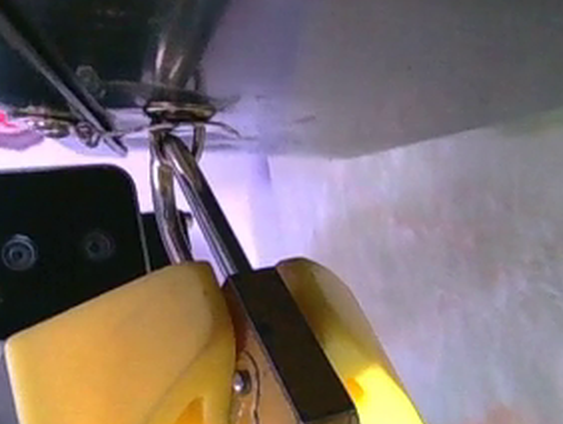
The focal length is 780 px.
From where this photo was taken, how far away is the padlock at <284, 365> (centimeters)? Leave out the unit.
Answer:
9.2
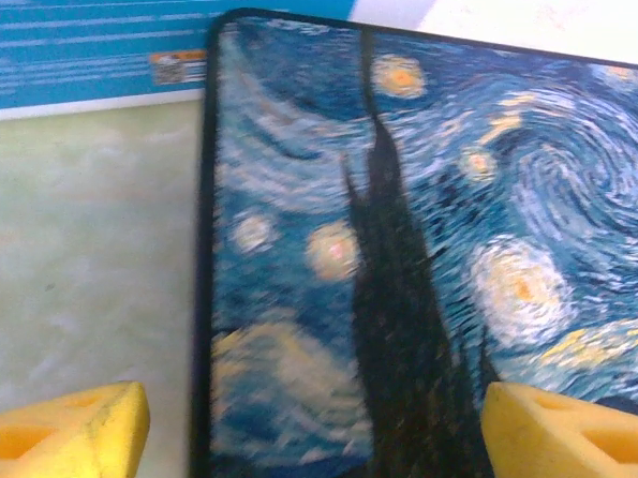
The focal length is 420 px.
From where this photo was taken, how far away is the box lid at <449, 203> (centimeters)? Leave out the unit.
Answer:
12.4
